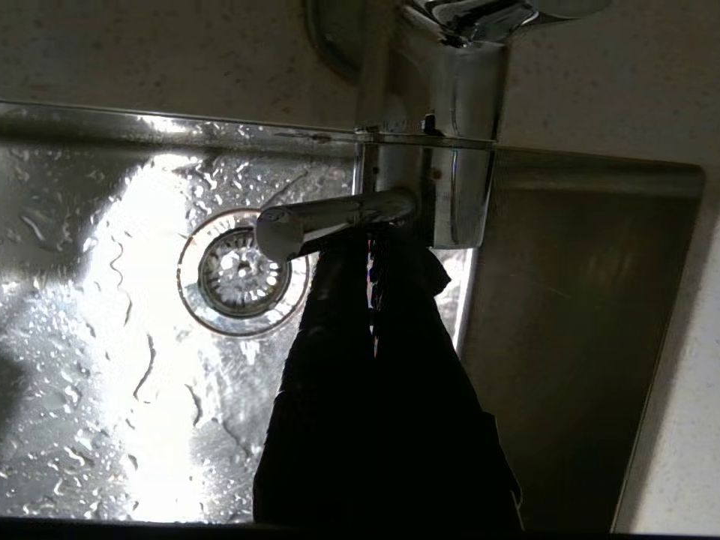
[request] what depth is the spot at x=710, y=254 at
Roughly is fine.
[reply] Depth: 13 in.
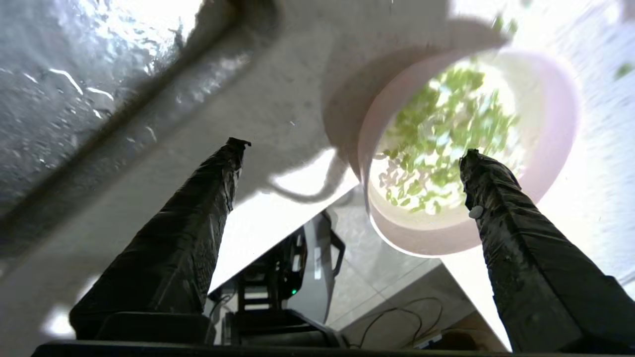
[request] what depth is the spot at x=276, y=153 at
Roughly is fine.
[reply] Depth: 8 in.
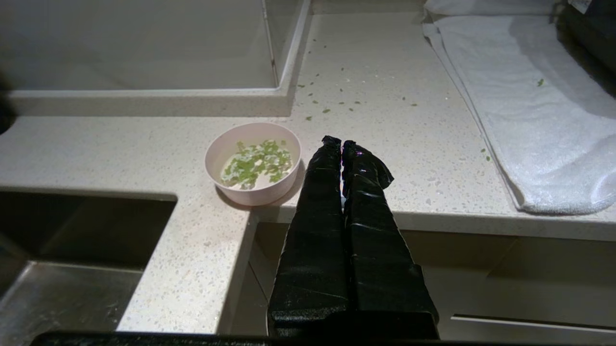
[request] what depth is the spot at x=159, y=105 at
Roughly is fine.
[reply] Depth: 20 in.
